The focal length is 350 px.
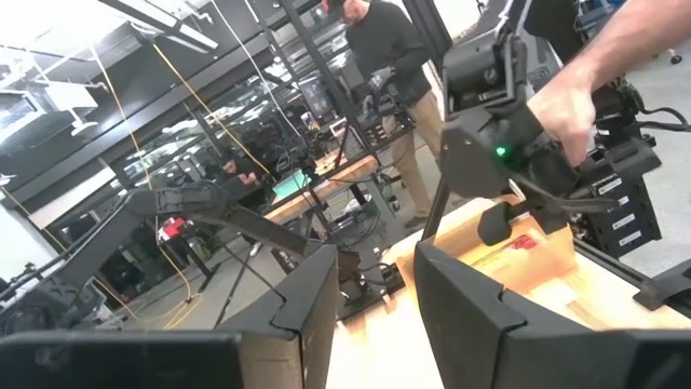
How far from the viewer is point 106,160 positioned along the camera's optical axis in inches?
169.75

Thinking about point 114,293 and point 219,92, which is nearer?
point 219,92

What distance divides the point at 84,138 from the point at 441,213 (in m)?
4.97

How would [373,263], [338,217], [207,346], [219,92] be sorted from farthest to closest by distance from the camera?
[219,92] → [338,217] → [373,263] → [207,346]

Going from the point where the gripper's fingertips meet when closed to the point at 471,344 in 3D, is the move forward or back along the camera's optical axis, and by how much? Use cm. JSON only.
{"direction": "back", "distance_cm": 4.0}

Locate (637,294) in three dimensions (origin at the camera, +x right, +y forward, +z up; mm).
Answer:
(353, 420, -117)

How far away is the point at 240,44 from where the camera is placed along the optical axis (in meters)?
3.81

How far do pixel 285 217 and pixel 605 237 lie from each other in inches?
66.77

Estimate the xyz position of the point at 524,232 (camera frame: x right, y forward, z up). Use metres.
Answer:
(0.319, 0.630, -0.063)

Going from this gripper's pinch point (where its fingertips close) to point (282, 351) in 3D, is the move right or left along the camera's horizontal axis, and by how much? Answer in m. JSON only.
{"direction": "left", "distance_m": 0.019}

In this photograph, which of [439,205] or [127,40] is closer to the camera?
[439,205]

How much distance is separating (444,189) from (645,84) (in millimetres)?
3507

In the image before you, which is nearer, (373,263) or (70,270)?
(70,270)

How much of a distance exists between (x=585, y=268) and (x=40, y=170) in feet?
18.68

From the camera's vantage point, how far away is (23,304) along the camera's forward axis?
0.41 meters

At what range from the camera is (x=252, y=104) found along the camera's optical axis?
13.220ft

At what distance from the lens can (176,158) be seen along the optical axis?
4.32 meters

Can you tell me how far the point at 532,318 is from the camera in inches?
2.42

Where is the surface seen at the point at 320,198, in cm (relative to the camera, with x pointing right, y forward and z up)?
(-16.4, 209.2, -0.2)

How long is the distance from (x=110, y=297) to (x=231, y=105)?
3377 millimetres

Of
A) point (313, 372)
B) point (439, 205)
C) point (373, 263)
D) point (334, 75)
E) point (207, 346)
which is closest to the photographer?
point (207, 346)

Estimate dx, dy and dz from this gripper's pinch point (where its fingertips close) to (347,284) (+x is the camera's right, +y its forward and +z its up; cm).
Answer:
(-1.1, 60.5, -15.8)

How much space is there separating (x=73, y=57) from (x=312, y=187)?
142.91 inches

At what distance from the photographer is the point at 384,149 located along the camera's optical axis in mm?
2131

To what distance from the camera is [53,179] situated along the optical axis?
14.344 feet

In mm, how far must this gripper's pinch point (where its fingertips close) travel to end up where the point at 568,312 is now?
464

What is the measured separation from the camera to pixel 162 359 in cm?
3.5
